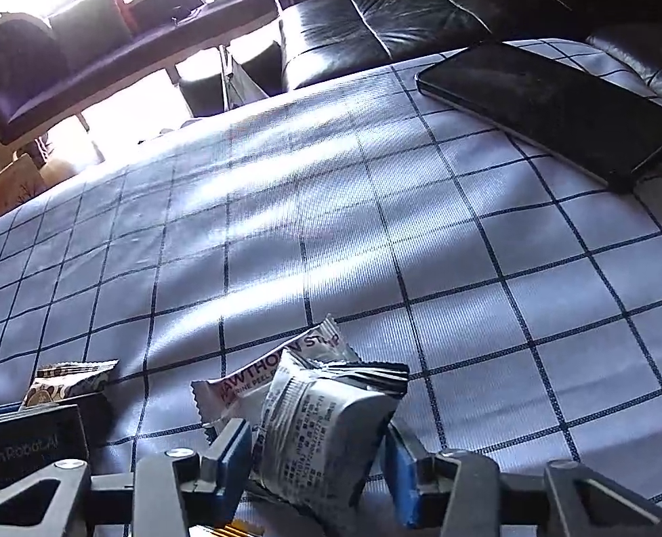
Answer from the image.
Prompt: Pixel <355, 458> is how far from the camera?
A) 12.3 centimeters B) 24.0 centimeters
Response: A) 12.3 centimeters

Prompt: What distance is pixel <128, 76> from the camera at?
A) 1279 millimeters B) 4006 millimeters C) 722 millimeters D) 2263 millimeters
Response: D) 2263 millimeters

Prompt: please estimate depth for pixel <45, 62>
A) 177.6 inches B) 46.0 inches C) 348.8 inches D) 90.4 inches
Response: D) 90.4 inches

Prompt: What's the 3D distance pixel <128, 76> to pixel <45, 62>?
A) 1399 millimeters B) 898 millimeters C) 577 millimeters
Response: C) 577 millimeters

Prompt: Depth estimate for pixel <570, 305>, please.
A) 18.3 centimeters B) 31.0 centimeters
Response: A) 18.3 centimeters

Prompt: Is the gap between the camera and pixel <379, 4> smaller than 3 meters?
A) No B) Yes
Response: B) Yes

